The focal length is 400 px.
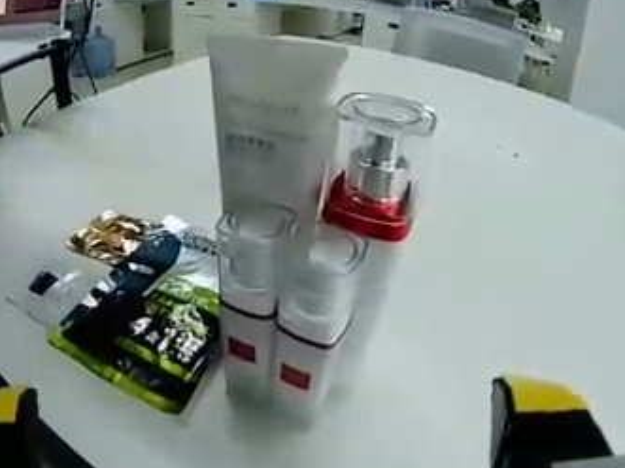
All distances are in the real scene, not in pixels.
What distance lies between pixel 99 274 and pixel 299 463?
0.682 ft

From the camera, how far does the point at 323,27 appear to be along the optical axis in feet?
11.423

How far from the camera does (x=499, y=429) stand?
0.083 metres

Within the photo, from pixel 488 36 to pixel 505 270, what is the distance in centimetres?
103.4

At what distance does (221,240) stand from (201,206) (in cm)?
22.8

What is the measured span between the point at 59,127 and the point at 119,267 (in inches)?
14.39

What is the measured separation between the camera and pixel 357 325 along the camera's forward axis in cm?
18.5

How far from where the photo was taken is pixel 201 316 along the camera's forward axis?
0.260 metres

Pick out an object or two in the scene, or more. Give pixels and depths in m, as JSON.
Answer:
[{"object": "white round table", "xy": [573, 231], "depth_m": 0.395}, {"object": "tall white tube", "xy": [272, 129], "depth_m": 0.156}]

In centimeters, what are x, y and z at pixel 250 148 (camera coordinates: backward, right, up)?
(-16.3, -2.6, 3.6)

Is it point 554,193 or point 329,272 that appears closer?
point 329,272

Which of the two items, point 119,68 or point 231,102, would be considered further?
point 119,68

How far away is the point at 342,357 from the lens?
200 millimetres

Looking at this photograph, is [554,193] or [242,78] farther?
[554,193]

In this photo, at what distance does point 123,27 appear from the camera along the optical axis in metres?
2.992

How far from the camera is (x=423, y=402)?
0.738 feet

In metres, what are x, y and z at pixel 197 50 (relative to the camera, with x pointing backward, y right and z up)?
(-2.738, -0.864, 1.421)

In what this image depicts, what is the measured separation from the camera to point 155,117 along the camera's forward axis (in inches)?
21.21
